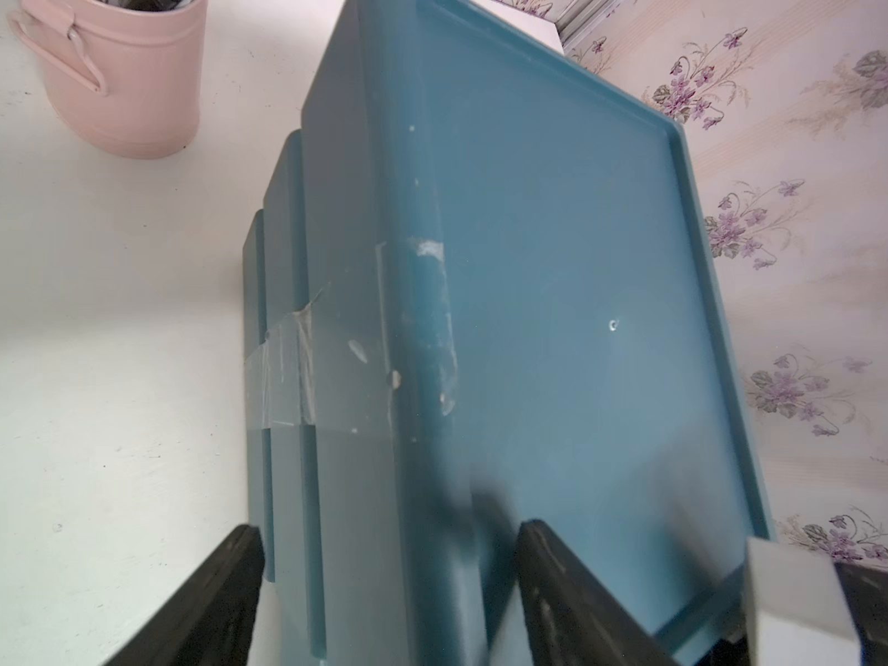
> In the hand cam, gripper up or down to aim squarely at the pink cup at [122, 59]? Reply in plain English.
Move up in the image.
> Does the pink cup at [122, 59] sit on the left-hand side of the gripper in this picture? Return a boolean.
True
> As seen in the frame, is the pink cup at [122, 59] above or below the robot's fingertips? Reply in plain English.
The pink cup at [122, 59] appears above the robot's fingertips in the frame.
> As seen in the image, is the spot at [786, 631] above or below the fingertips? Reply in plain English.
In the image, the spot at [786, 631] is below the fingertips.
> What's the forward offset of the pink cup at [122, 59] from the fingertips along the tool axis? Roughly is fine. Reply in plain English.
That'd be 17 cm.
